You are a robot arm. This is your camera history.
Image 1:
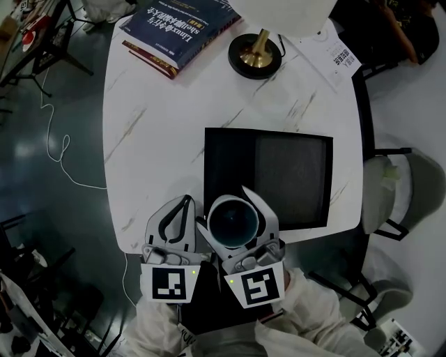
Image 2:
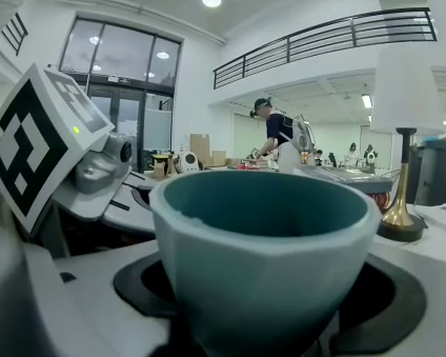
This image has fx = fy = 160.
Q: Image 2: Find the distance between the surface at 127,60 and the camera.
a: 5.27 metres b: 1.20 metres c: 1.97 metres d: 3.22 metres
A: d
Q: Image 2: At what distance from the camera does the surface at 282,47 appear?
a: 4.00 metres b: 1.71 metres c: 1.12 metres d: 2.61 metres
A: d
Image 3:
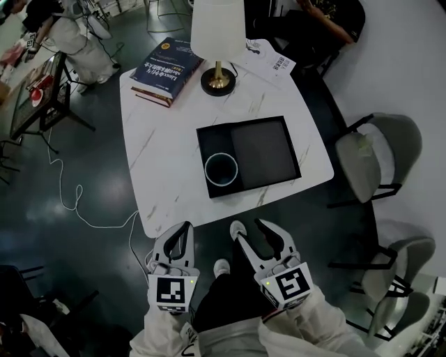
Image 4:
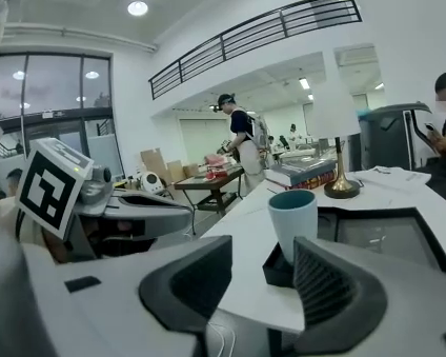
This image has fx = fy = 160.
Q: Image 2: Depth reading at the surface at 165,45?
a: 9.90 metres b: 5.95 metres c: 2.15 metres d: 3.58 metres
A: d
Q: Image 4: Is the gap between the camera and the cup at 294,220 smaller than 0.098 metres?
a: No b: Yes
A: a
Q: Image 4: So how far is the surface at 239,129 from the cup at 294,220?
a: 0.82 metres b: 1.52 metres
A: b
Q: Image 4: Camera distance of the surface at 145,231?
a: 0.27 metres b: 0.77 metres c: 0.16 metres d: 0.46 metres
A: c
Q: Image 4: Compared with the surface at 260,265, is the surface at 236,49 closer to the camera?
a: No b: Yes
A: a
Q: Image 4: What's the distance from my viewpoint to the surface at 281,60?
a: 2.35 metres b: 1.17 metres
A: a
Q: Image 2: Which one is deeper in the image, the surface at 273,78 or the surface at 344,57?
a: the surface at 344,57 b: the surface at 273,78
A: b
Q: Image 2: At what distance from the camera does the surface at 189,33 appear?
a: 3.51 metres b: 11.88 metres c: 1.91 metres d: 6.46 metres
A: a
